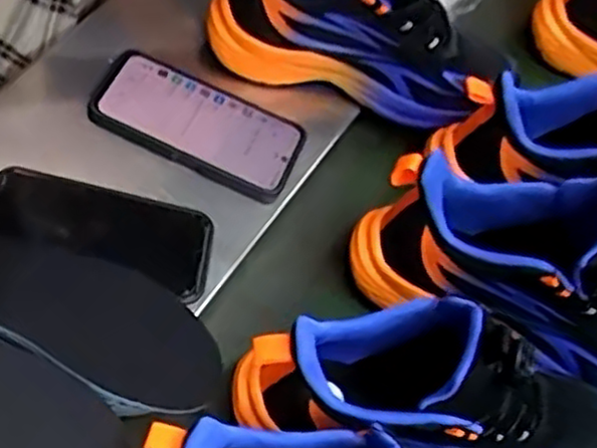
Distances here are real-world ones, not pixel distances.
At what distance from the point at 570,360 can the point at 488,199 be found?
0.126 metres

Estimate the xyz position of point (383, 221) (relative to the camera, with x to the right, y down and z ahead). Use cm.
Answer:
(5.9, 0.0, 57.3)

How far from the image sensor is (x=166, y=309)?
1.434 ft

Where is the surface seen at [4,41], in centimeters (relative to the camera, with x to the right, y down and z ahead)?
(-26.8, -16.7, 63.6)

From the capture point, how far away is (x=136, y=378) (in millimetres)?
406

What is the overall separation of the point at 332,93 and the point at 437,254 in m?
0.198

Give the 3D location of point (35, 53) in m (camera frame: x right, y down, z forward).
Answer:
(-0.240, -0.157, 0.643)

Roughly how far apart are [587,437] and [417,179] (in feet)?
0.653

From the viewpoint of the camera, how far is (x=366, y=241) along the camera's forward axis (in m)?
0.564

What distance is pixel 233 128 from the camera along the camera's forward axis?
59.1 centimetres

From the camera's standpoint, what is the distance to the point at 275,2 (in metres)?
0.581

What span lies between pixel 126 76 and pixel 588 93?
348 millimetres

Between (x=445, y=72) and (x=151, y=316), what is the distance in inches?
12.86

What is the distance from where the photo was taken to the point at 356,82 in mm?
640

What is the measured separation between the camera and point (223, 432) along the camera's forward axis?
1.244ft

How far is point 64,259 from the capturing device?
43.3cm

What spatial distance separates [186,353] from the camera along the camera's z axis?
42.8cm
